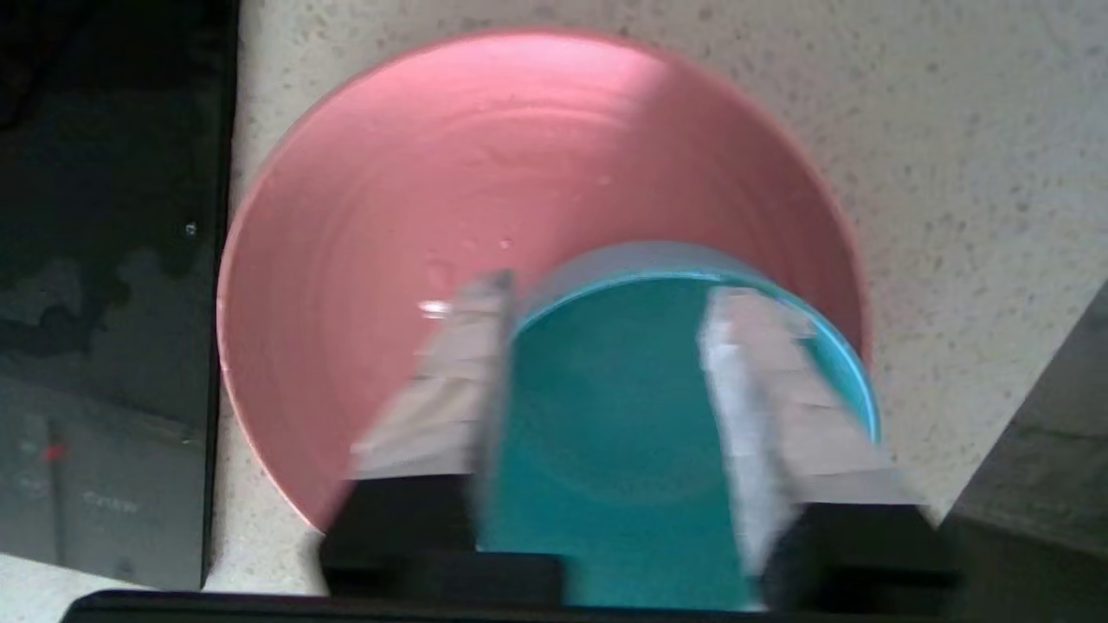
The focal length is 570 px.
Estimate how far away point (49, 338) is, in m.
0.202
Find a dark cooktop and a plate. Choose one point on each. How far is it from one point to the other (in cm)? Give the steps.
Dark cooktop: at (105, 304), depth ~ 19.7 cm
Plate: at (433, 174), depth ~ 17.0 cm
Offset in the image plane ~ 12.9 cm
Depth offset = 19.7 - 17.0 = 2.7 cm
Total distance = sqrt(offset in the image plane**2 + depth offset**2) = sqrt(12.9**2 + 2.7**2) = 13.2 cm
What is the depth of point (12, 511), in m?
0.232
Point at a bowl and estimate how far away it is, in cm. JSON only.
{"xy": [606, 415], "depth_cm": 19.9}
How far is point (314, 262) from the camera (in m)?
0.175
